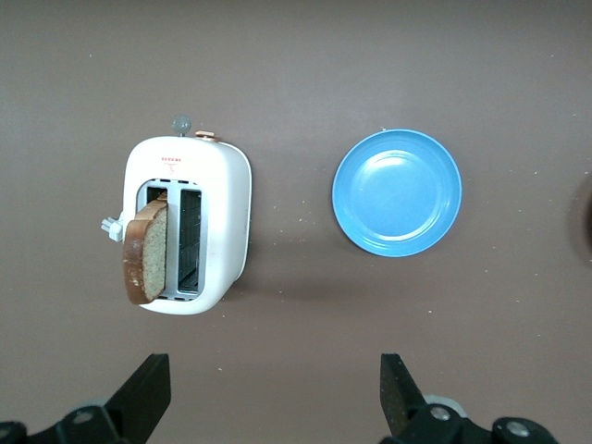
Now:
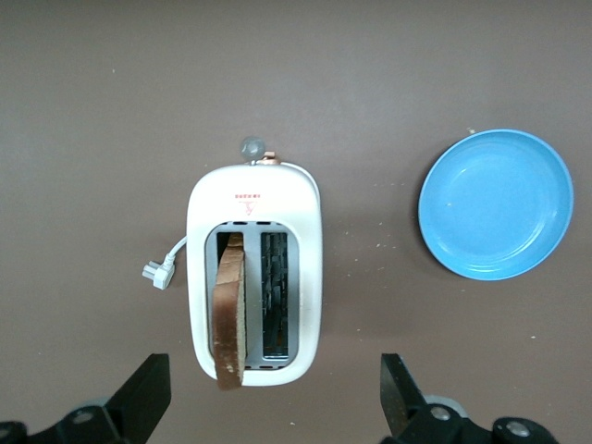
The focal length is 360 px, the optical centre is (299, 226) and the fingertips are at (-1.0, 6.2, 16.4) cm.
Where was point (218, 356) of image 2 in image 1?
[126, 271]
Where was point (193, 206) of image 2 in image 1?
[130, 165]
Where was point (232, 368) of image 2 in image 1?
[137, 282]
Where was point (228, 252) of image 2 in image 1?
[154, 202]
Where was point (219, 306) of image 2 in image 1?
[131, 234]
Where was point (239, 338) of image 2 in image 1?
[145, 261]
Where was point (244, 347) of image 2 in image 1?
[161, 278]
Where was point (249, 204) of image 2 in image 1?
[172, 166]
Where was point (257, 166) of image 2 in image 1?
[183, 137]
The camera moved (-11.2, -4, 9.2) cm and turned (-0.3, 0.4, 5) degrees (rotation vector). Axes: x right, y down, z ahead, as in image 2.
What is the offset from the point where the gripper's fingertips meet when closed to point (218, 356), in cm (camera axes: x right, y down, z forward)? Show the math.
Same point in image 1: (126, 271)
Lens distortion: small
Corrected for the turn = (126, 271) rotated by (0.3, -0.4, -5) degrees = (128, 284)
Disparity in x = 128 - 218 = -90 px
Pixels from centre = 128 - 299 = -171 px
Depth = (focal length × move right - pixels from centre × move ahead) / disparity = (360 × (-11.2) - (-171) × 9.2) / (-90) = (-4032 - (-1573.2)) / (-90) = -2458.8 / (-90) = 27.3 cm
Right of the camera ≈ -6.2 cm
Down from the camera ≈ 10.0 cm
From the fingertips = (right, down, depth) - fingertips = (-6.2, 10.0, 27.3) - (-1.0, 6.2, 16.4) = (-5.2, 3.8, 10.9) cm
Would the fingertips close on that exact spot? no
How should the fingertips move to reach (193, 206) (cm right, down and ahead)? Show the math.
Same point in image 1: (130, 165)
Lens distortion: small
Corrected for the turn = (130, 165) rotated by (0.3, -0.4, -5) degrees = (122, 178)
Disparity in x = 122 - 193 = -71 px
Pixels from centre = 122 - 299 = -177 px
Depth = (focal length × move right - pixels from centre × move ahead) / disparity = (360 × (-11.2) - (-177) × 9.2) / (-71) = (-4032 - (-1628.4)) / (-71) = -2403.6 / (-71) = 33.9 cm
Right of the camera = (x - centre x) × depth / focal length = (193 - 299) × 33.9 / 360 = -10.0 cm
Down from the camera = (y - centre y) × depth / focal length = (206 - 226) × 33.9 / 360 = -1.9 cm
From the fingertips = (right, down, depth) - fingertips = (-10.0, -1.9, 33.9) - (-1.0, 6.2, 16.4) = (-9.0, -8.1, 17.5) cm
Would the fingertips close on that exact spot? no
